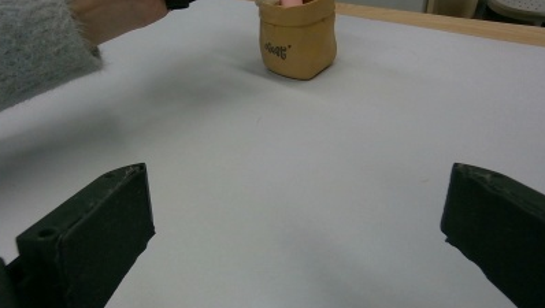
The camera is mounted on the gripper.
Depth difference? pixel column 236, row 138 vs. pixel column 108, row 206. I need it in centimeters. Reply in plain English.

The front-to-back separation from pixel column 108, row 206 back to pixel column 236, row 138 is 19.5 centimetres.

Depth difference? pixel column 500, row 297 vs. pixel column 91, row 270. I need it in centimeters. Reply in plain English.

The front-to-back separation from pixel column 91, row 270 back to pixel column 500, row 297 is 7.7 centimetres.

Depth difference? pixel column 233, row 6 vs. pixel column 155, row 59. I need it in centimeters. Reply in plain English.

The front-to-back separation from pixel column 155, row 59 back to pixel column 233, row 6 is 13.8 centimetres.

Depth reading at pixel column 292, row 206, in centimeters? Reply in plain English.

Pixel column 292, row 206 appears at a camera distance of 19.9 centimetres.

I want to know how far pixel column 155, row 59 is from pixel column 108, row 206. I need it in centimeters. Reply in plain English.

The actual distance between pixel column 155, row 59 and pixel column 108, row 206 is close to 41.7 centimetres.

